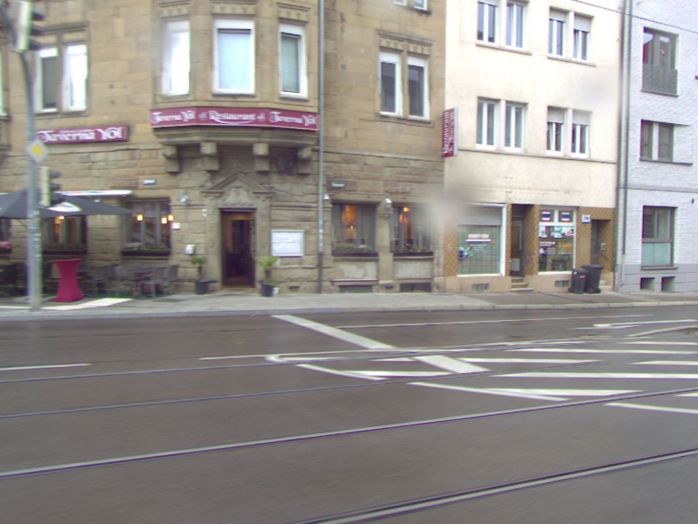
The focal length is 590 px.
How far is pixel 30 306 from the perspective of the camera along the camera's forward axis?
12.5 meters

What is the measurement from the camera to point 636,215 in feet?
80.1

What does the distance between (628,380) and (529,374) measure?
3.84 feet

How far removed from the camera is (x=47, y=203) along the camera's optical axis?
1305cm

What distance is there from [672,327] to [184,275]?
12.8m

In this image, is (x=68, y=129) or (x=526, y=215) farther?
(x=526, y=215)

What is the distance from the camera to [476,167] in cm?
2085

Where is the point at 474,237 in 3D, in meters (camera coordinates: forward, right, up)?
(21.36, 4.54, 0.85)

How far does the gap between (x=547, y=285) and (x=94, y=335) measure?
17.5m

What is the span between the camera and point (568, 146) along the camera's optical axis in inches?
911

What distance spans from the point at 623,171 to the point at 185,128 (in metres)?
17.4

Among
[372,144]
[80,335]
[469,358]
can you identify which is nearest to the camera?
[469,358]

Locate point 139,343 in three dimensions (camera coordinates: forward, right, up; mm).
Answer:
(8922, -3203, -1200)

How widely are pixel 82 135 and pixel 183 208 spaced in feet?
13.7

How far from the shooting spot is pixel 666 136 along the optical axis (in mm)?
25409

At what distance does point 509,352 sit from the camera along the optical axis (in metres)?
8.63

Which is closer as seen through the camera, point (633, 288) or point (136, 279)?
point (136, 279)

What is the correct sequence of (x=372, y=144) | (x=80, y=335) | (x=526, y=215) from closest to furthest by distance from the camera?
1. (x=80, y=335)
2. (x=372, y=144)
3. (x=526, y=215)

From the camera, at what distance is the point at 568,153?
22.8 metres

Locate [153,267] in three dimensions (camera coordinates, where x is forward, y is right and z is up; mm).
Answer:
(16159, -5407, -151)

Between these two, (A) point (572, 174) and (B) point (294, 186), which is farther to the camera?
(A) point (572, 174)

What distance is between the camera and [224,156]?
1728 centimetres

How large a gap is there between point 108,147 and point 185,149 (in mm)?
2692
